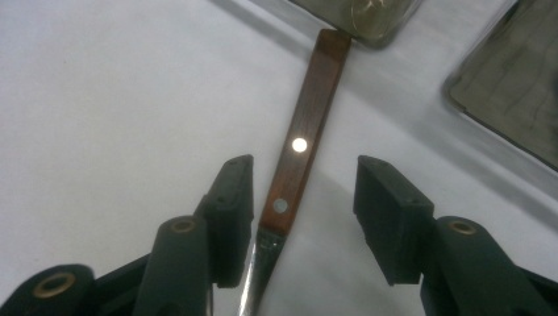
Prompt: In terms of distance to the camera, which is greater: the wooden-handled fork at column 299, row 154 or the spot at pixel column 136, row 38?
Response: The spot at pixel column 136, row 38

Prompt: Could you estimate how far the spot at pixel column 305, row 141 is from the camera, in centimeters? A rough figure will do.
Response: 12 cm

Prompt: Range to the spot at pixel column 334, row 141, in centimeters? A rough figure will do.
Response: 13 cm

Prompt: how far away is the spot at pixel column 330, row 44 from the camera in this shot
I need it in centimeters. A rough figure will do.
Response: 13 cm

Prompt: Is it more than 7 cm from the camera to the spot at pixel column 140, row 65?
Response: Yes

